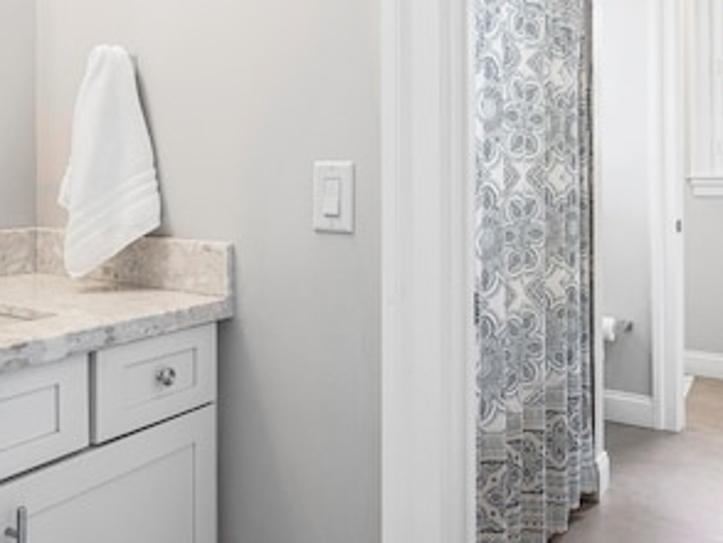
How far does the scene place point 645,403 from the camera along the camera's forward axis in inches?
149

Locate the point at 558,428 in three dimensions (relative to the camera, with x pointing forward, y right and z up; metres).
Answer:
(2.62, 0.59, -0.47)

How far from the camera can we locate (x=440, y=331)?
1407 millimetres

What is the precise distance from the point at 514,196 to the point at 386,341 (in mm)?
958

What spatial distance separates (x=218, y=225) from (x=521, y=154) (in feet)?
3.38

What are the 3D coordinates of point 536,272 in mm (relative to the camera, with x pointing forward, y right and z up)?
(2385, 486, 4)

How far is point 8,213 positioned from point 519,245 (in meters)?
1.33

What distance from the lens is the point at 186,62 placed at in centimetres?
158

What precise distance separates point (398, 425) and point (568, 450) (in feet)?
4.61

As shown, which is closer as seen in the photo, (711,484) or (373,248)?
(373,248)

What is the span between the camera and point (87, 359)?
4.20ft

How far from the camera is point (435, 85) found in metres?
1.36

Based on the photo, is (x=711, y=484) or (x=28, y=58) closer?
(x=28, y=58)

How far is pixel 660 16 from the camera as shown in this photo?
11.8ft

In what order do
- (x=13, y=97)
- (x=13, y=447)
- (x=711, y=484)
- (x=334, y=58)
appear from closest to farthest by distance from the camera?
(x=13, y=447) < (x=334, y=58) < (x=13, y=97) < (x=711, y=484)

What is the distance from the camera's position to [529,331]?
236 centimetres

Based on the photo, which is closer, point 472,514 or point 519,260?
point 472,514

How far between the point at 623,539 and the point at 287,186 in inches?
70.2

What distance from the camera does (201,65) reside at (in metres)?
1.56

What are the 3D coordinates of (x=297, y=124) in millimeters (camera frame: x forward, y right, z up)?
(1481, -121, 272)

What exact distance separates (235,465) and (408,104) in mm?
763

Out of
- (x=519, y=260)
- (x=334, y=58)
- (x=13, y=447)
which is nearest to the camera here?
(x=13, y=447)

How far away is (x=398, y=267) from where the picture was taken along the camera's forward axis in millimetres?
1398
